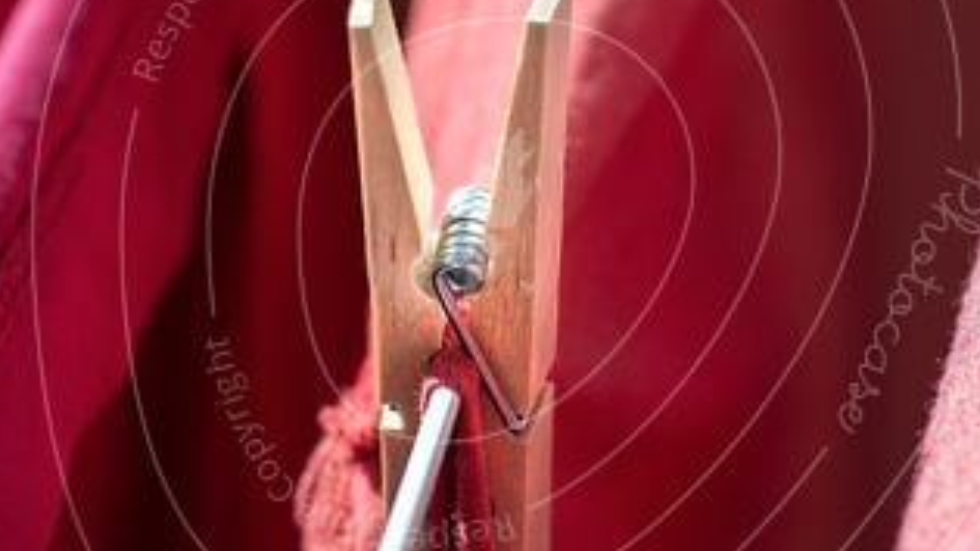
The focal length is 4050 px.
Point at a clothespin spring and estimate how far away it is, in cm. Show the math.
Position in the image: (468, 281)
Edge pixels: (452, 194), (514, 437)
Span in the image = √((514 − 452)² + (437 − 194)²) = 251 px
Physical span ≈ 2.6 cm
Depth = focal length × physical span / span in the image = 4050 × 2.6 / 251 = 42.0 cm
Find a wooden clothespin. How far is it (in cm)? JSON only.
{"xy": [468, 269], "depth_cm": 41.5}
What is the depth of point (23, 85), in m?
0.445
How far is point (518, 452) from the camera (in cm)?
43.8
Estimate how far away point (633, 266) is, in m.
0.500
